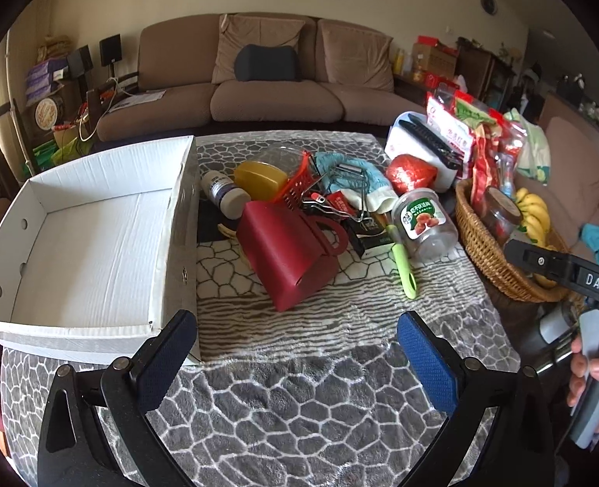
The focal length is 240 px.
**Question:** Give a pixel on the patterned grey tablecloth, and its distance along the optical axis in m.
**Answer:** 298,401, 0.20 metres

**Question:** What's the camera's distance to the yellow container? Roughly is fine.
**Answer:** 0.34 metres

**Question:** What's the range from the camera to the spot at pixel 347,336? Roughly is fine.
**Answer:** 0.25 metres

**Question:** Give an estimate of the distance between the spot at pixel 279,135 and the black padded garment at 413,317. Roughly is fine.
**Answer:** Not visible

**Question:** camera to the brown sofa at 267,86 distance pls
Roughly is fine.
**Answer:** 0.99 metres

